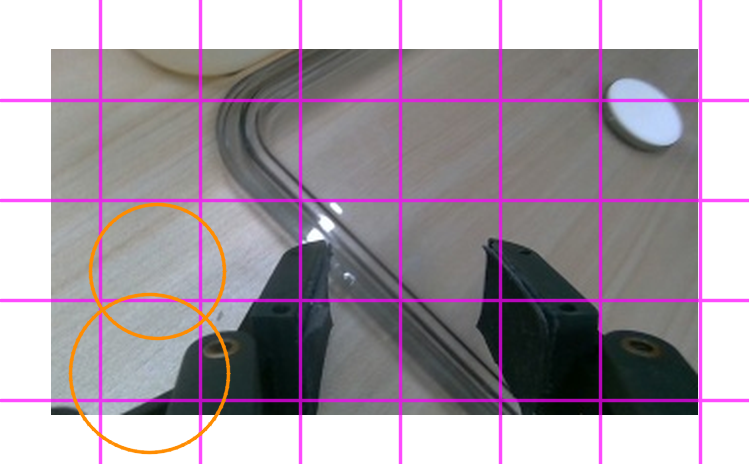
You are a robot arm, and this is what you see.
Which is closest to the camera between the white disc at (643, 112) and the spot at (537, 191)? the spot at (537, 191)
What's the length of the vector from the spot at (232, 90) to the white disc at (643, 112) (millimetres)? 164 millimeters
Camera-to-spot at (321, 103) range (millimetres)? 145 millimeters
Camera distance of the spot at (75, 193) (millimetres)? 110 millimeters
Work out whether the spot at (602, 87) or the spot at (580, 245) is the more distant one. the spot at (602, 87)
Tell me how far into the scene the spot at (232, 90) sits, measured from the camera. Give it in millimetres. 137 millimeters
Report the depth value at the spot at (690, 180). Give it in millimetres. 181 millimeters
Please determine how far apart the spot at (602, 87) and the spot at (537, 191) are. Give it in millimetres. 77 millimeters
